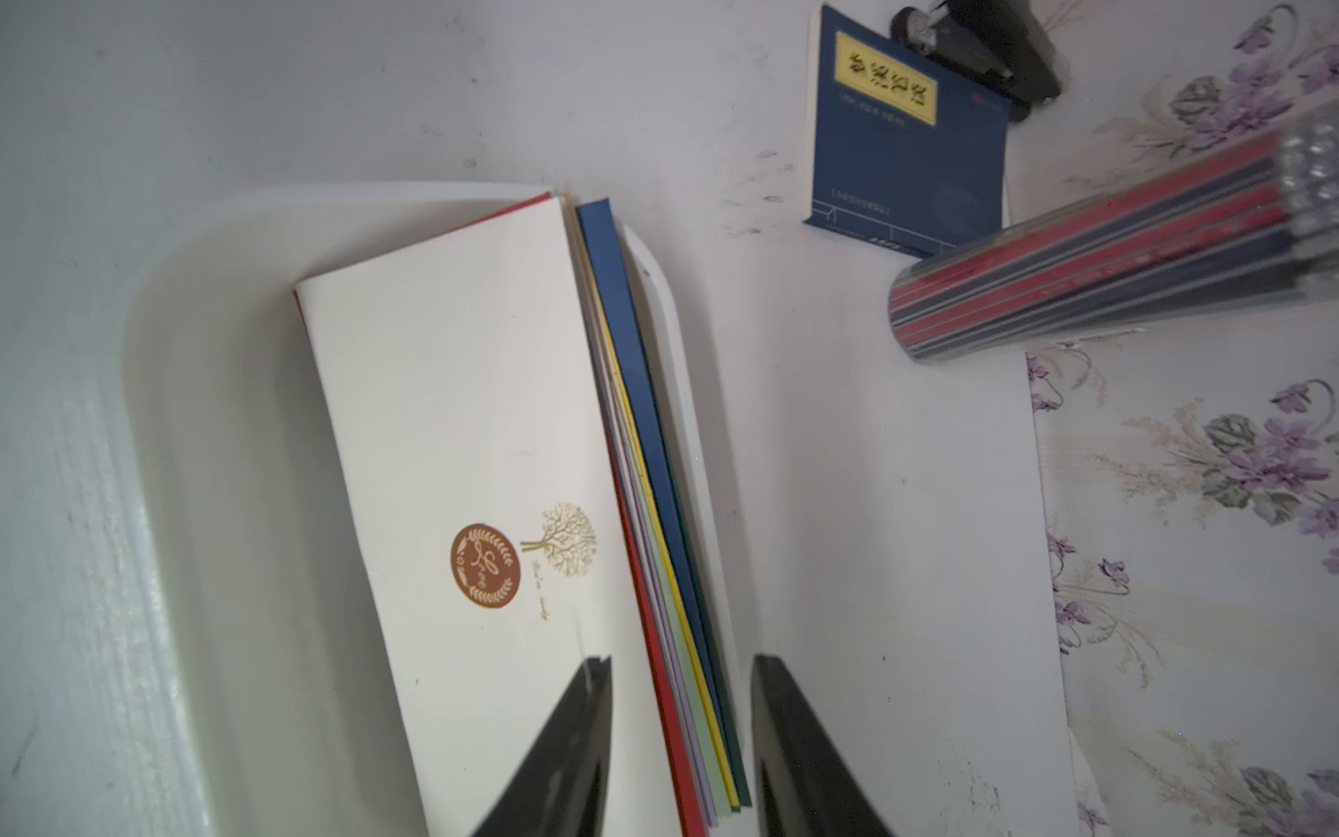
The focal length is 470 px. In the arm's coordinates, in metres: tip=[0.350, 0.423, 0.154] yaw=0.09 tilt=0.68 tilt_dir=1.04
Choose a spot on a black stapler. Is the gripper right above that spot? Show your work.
Black stapler: at (978, 36)
Spot straight below the gripper: (584, 586)
Gap right in the image ~ 0.277 m
Gap up in the image ~ 0.314 m
Image right, in the arm's axes = (cos(yaw), sin(yaw)) = (cos(0.09), sin(0.09)) = (0.996, 0.090)
Image up, in the arm's axes = (-sin(yaw), cos(yaw)) = (-0.090, 0.996)
Move = gap right * image right + gap up * image up = 0.277 * (0.996, 0.090) + 0.314 * (-0.090, 0.996) = (0.248, 0.338) m
Goal = tip + move = (0.350, 0.423) + (0.248, 0.338) = (0.598, 0.761) m
Length of the move = sqrt(0.248**2 + 0.338**2) = 0.419 m
Lined up (within 0.02 m)? 0.419 >= 0.02, so no
